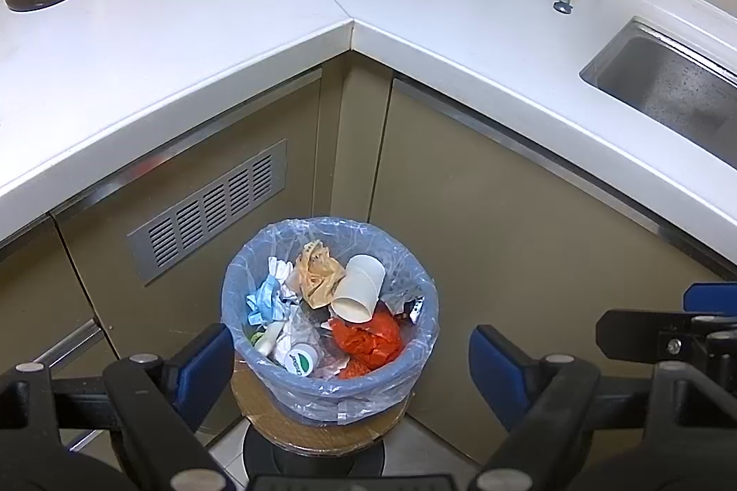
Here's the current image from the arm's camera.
Tell me how wide the white paper cup at column 359, row 287 is.
Answer:
approx. 50mm
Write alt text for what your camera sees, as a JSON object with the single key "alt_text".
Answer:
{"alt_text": "A lined bin of mixed rubbish on a round stool in front of brown cabinets, with black and blue gripper parts in the foreground."}
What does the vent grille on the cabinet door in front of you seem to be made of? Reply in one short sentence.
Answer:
It seems to be made of silvery metal.
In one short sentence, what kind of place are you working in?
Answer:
It looks like the corner of a kitchen or pantry area with a sink.
